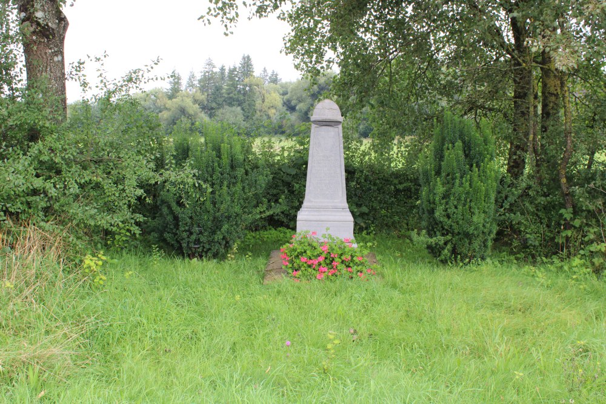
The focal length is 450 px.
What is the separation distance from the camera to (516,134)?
659cm

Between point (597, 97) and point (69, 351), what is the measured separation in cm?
691

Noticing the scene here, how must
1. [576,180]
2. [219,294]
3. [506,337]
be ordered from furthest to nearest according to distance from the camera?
[576,180] → [219,294] → [506,337]

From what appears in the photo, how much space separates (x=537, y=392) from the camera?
9.36 ft

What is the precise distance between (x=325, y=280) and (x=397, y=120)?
161 inches

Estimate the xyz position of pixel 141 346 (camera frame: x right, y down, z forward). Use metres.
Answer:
(-1.19, 1.06, 3.28)

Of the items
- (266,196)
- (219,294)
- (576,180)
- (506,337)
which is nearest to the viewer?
(506,337)

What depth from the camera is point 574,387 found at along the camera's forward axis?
2879 mm

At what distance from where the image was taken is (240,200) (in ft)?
18.7

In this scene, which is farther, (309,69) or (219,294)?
(309,69)

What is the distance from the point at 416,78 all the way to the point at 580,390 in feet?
19.5

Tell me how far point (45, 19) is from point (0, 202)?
250 centimetres

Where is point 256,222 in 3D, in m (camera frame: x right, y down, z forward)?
(-0.75, 0.33, 7.14)

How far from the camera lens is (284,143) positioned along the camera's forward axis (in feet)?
25.5

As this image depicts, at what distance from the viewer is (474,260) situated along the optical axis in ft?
17.6

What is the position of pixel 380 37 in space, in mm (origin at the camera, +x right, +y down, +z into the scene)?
(1256, -2649, 7184)

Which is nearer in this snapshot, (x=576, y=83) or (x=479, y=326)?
(x=479, y=326)

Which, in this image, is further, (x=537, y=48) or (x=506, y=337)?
(x=537, y=48)

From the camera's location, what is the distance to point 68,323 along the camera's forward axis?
339 centimetres

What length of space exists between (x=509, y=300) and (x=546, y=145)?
272cm

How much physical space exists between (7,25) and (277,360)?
4578 mm

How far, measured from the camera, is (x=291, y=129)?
790cm

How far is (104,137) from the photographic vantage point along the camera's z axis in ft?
15.5
